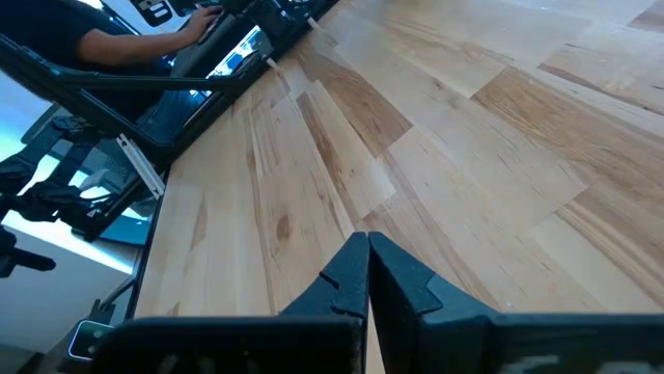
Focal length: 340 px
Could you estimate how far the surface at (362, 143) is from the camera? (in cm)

32.0 centimetres

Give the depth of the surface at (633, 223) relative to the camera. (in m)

0.152 metres

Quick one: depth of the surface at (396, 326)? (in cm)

7.2 centimetres

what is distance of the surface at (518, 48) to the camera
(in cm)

26.1 centimetres

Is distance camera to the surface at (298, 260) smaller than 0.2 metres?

no

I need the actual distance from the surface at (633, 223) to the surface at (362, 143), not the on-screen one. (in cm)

21.0 centimetres

